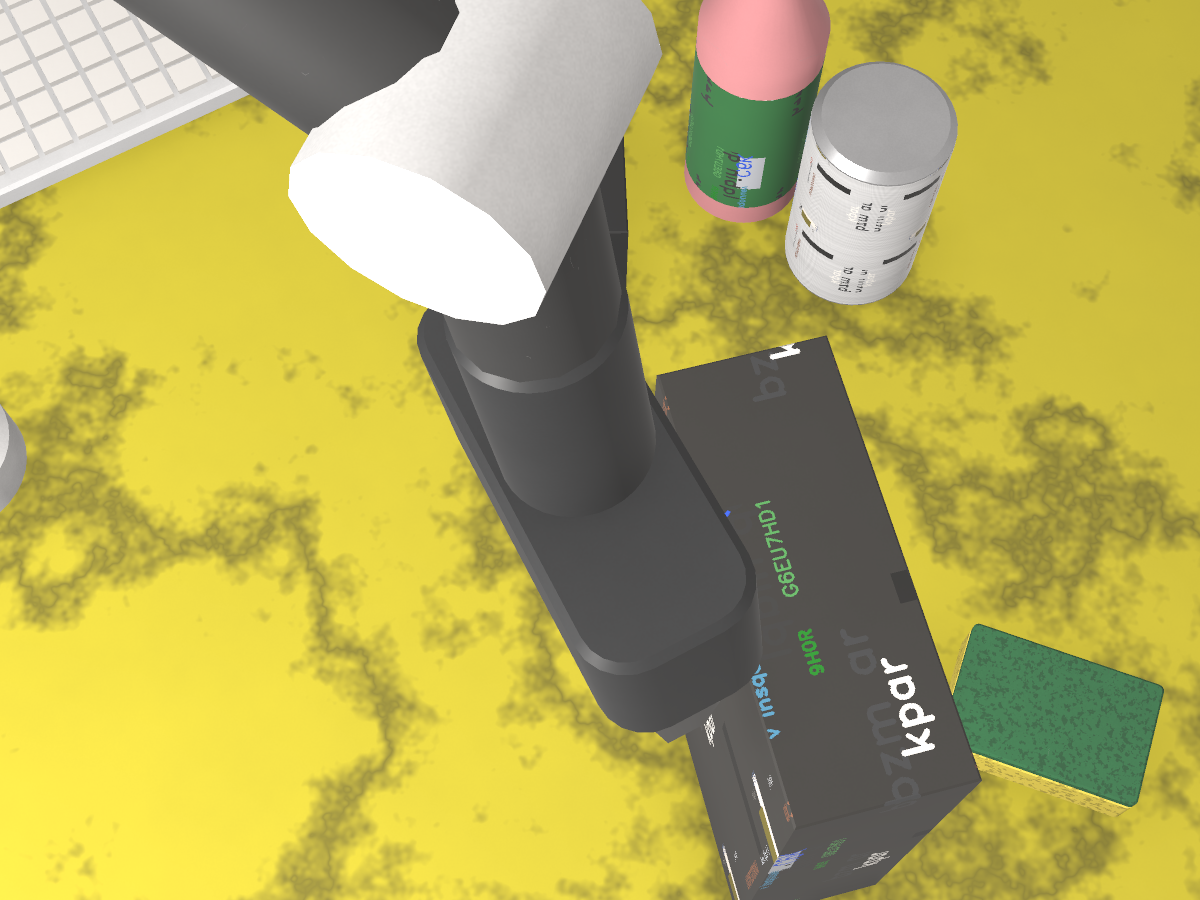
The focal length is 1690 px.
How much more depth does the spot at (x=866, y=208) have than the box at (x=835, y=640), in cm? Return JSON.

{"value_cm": 20.9}

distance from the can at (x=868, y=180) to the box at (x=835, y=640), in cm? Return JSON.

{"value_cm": 26.7}

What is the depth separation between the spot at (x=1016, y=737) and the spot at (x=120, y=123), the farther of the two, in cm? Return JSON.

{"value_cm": 14.0}

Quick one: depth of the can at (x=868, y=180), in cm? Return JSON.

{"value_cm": 75.0}

